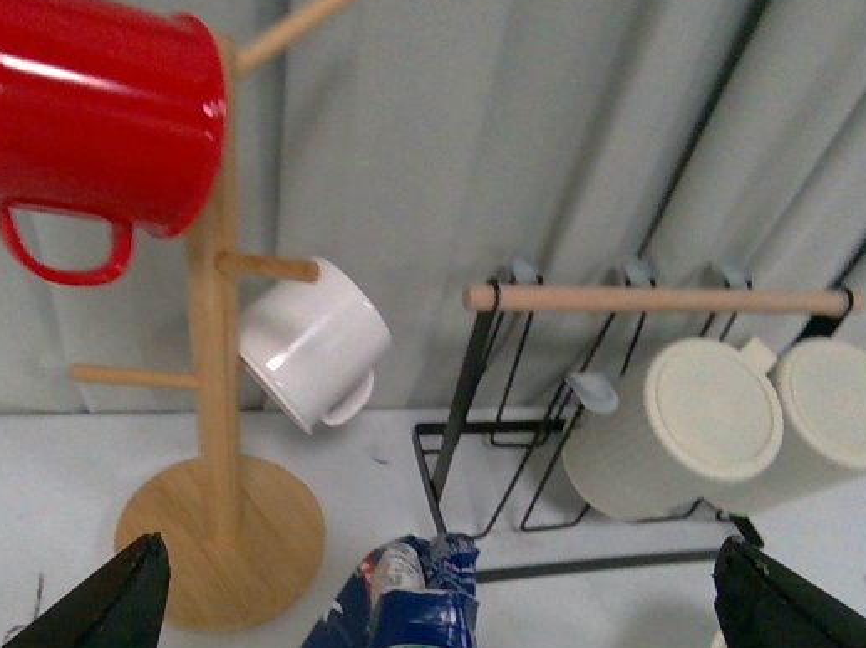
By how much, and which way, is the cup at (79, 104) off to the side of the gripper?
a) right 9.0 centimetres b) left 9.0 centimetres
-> b
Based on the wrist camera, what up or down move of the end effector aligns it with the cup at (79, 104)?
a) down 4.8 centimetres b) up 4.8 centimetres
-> b
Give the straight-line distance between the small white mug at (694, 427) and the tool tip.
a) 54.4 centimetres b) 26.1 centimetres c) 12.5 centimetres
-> b
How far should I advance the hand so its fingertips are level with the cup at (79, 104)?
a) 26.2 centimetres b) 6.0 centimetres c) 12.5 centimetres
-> c
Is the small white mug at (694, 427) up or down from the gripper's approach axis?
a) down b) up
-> a
